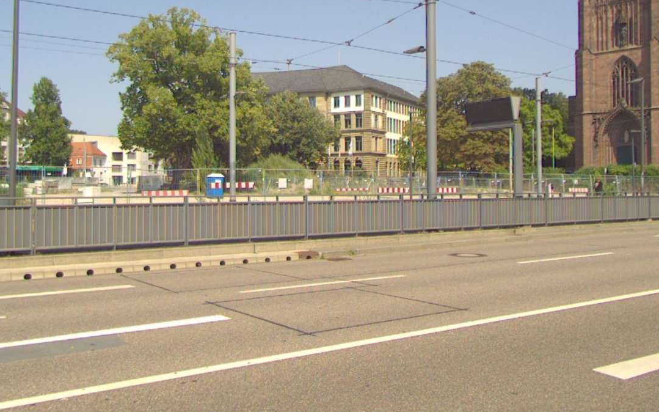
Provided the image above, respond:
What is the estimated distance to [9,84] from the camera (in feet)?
30.7

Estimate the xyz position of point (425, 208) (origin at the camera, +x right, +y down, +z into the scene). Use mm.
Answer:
(2332, 27, 15549)

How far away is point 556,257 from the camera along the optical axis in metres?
11.8

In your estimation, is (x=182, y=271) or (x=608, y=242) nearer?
(x=182, y=271)

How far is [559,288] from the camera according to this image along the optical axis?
26.9 ft

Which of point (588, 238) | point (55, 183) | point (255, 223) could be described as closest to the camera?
point (255, 223)

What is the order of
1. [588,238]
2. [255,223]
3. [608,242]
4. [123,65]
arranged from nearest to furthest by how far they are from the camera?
[255,223] < [608,242] < [588,238] < [123,65]

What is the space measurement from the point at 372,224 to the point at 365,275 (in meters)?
5.06

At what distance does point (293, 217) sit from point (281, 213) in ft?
1.00

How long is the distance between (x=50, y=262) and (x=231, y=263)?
3.13 meters

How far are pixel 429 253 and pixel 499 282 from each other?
3644 millimetres

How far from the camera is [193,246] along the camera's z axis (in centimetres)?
1138

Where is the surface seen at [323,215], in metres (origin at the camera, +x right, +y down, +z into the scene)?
(-0.18, 0.19, 13.52)

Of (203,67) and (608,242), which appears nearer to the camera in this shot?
(608,242)

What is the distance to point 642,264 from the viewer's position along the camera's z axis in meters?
10.6

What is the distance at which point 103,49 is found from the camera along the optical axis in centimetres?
6460

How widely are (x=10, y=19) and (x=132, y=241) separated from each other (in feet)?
14.2

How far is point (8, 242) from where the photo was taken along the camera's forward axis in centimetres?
943

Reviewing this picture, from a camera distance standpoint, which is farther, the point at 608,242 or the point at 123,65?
the point at 123,65

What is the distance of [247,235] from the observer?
491 inches

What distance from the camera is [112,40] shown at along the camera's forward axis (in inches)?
2486

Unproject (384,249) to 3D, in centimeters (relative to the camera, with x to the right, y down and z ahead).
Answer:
(115, 91, 1349)

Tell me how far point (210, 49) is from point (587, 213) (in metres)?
54.3
